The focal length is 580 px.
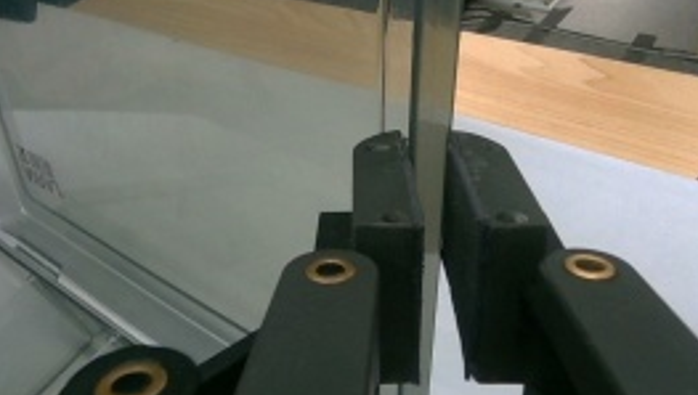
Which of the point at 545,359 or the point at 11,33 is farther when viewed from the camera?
the point at 11,33

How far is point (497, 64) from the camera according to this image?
0.346 meters

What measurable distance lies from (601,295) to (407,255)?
23 millimetres

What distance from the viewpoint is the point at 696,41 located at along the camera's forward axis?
1.387m

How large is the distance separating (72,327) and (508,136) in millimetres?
200

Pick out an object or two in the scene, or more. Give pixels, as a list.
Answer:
- lid [208, 117]
- small dark label [35, 170]

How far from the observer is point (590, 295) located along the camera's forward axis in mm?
60

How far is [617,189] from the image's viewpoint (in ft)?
0.770

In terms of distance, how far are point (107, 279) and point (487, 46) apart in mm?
260

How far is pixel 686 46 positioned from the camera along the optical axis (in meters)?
1.384

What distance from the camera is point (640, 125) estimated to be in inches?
11.30

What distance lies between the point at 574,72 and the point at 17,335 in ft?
0.981

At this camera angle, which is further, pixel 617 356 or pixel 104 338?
pixel 104 338

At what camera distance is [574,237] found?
222 mm

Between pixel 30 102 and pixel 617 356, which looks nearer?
pixel 617 356

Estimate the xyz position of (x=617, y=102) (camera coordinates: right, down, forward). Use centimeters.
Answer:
(14.5, -5.2, 30.3)

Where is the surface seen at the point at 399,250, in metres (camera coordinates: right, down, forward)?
(0.006, 0.007, 0.071)

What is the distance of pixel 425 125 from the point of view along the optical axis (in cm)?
9.2
